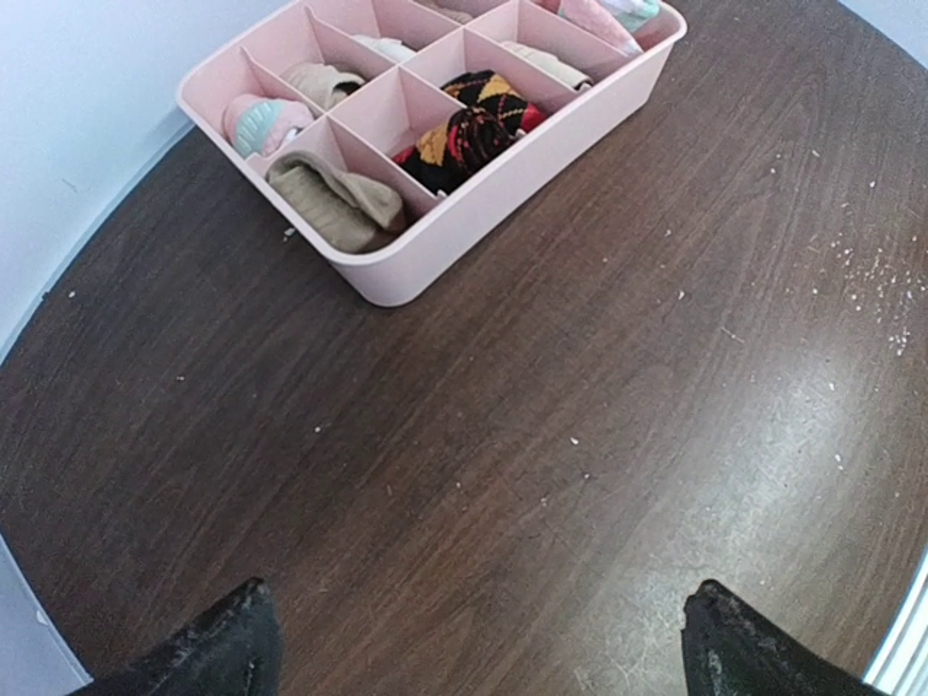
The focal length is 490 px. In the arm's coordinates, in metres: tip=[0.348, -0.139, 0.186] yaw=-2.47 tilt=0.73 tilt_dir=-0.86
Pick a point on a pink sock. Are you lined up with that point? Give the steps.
Pink sock: at (595, 22)
Where the gripper would land if lowered straight down: (492, 551)
Gap right in the image ≈ 0.083 m
Gap up in the image ≈ 0.358 m
Image right, in the arm's axes = (cos(yaw), sin(yaw)) = (cos(-2.47), sin(-2.47)) = (-0.783, -0.622)
Image up, in the arm's axes = (-sin(yaw), cos(yaw)) = (0.622, -0.783)
Move = gap right · image right + gap up · image up = 0.083 · (-0.783, -0.622) + 0.358 · (0.622, -0.783) = (0.158, -0.332) m
Goal = tip + move = (0.348, -0.139) + (0.158, -0.332) = (0.506, -0.471) m
Length of the move = √(0.158² + (-0.332)²) = 0.368 m
Lined up (within 0.02 m)? 0.368 ≥ 0.02, so no
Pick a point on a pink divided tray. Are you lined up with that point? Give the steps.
Pink divided tray: at (400, 105)
Where the gripper would land if lowered straight down: (492, 551)
Gap right in the image ≈ -0.060 m
Gap up in the image ≈ 0.283 m
Image right, in the arm's axes = (cos(yaw), sin(yaw)) = (cos(-2.47), sin(-2.47)) = (-0.783, -0.622)
Image up, in the arm's axes = (-sin(yaw), cos(yaw)) = (0.622, -0.783)
Move = gap right · image right + gap up · image up = -0.060 · (-0.783, -0.622) + 0.283 · (0.622, -0.783) = (0.223, -0.184) m
Goal = tip + move = (0.348, -0.139) + (0.223, -0.184) = (0.571, -0.323) m
Length of the move = √(0.223² + (-0.184)²) = 0.289 m
Lined up (within 0.02 m)? 0.289 ≥ 0.02, so no
